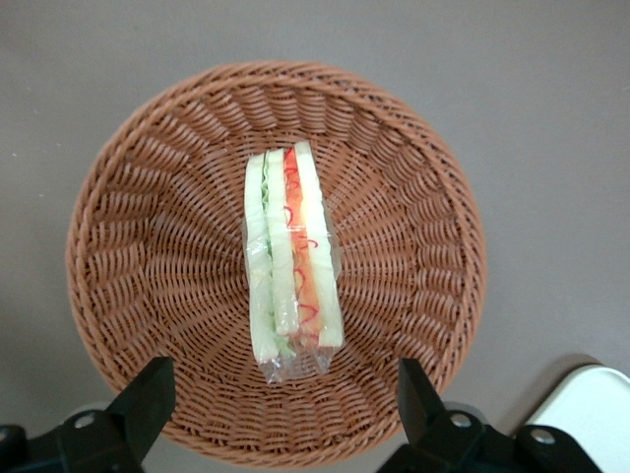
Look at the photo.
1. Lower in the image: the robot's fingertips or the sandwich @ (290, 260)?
the robot's fingertips
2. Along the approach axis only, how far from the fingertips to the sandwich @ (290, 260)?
~5.5 centimeters
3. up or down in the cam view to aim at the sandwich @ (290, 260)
up
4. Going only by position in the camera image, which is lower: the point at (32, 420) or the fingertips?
the point at (32, 420)
